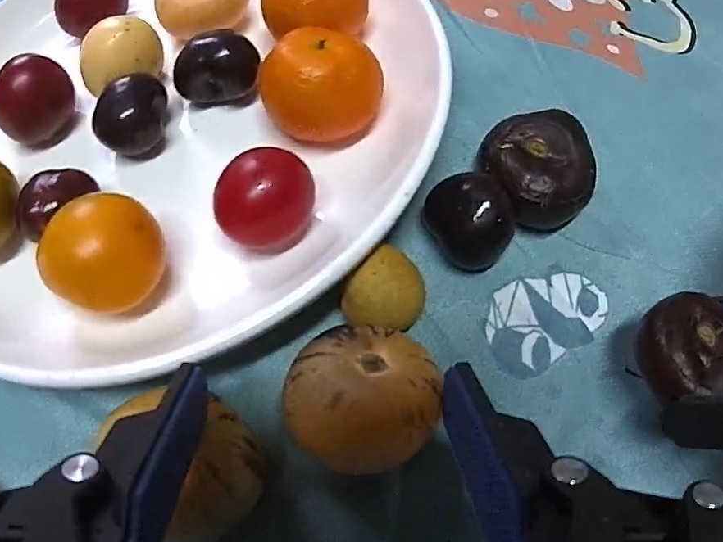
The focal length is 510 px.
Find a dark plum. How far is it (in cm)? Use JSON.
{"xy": [469, 221], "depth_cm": 15.1}
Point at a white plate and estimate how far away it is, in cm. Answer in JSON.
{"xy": [428, 109], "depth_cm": 16.1}
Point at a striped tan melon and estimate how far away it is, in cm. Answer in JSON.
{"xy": [362, 404], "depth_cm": 11.1}
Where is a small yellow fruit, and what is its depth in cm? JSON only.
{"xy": [383, 291], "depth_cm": 13.9}
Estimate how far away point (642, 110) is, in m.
0.198
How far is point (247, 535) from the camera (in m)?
0.125
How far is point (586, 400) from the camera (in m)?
0.138
